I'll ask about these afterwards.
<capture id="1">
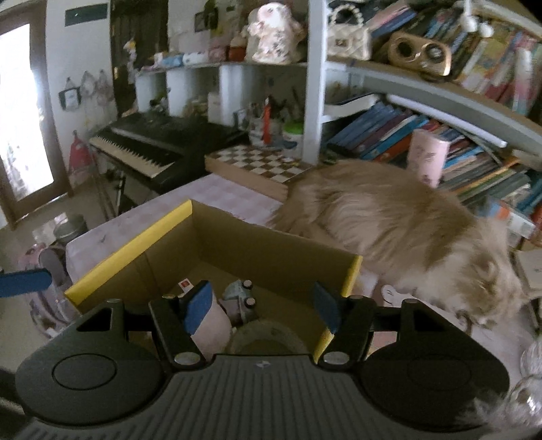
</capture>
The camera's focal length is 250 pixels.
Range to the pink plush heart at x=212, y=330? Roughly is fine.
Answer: 24 centimeters
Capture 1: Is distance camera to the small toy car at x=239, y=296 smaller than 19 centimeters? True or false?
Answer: false
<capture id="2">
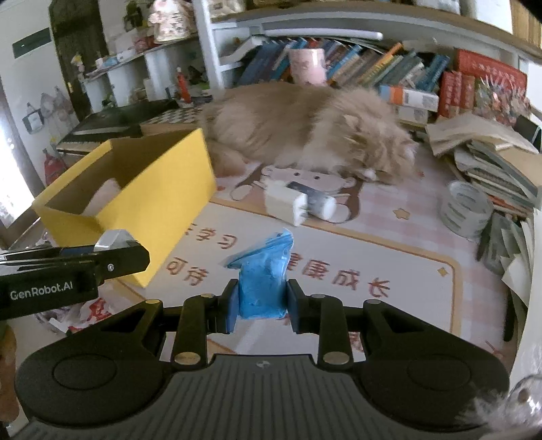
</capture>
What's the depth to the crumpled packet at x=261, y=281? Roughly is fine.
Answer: 13 centimeters
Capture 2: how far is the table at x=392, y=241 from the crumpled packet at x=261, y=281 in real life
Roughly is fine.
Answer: 24 centimeters
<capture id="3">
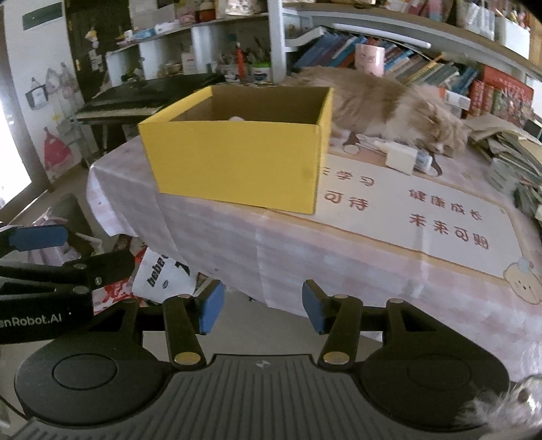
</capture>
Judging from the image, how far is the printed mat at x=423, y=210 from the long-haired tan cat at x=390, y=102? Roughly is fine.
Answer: 33 centimeters
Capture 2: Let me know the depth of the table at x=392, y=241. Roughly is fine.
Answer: 29 centimeters
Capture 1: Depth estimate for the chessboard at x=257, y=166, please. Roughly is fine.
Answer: 61 centimeters
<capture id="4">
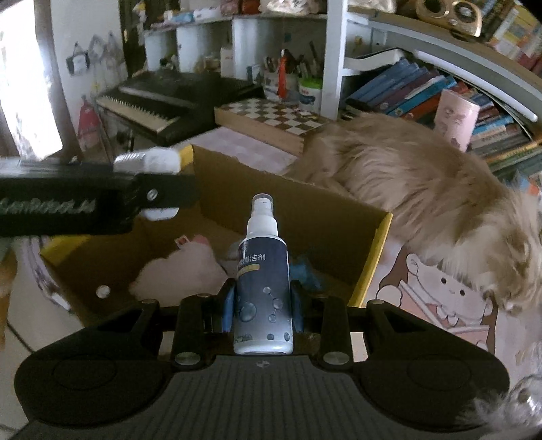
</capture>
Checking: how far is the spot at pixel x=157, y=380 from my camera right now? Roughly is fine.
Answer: 5 centimeters
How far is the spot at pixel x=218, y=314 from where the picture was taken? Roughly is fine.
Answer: 9 centimeters
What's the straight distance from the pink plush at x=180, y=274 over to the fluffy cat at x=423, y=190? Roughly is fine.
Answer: 34 centimeters
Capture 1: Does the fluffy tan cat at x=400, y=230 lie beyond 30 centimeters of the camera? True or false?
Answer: true
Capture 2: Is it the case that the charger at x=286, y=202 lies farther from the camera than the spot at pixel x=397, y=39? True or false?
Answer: false
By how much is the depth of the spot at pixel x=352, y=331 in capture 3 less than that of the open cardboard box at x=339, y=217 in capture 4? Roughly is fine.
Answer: 16 centimeters
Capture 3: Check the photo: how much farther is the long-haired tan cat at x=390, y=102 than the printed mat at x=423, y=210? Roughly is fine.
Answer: 18 centimeters
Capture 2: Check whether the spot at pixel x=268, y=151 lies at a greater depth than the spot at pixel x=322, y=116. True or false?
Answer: true
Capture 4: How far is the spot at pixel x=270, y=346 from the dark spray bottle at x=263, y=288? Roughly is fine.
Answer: 3 centimeters
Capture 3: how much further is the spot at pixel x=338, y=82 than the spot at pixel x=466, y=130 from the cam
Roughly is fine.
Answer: 13 centimeters
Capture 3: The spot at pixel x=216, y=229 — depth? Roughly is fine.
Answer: 35 centimeters
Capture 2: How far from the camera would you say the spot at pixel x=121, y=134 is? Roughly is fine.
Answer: 78 centimeters
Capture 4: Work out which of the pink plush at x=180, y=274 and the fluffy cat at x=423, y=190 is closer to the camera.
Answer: the pink plush
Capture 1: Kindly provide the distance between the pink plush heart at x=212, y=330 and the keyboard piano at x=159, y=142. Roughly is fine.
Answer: 79 centimeters
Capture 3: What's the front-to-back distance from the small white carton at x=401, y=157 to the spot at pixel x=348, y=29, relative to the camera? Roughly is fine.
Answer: 20 centimeters
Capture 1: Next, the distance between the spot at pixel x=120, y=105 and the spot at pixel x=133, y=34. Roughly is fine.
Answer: 80 centimeters
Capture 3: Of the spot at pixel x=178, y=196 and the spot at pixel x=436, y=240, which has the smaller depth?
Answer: the spot at pixel x=436, y=240
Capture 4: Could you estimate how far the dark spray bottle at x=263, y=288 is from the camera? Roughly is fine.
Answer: 12 centimeters
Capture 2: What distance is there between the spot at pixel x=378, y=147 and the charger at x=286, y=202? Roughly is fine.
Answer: 18 centimeters
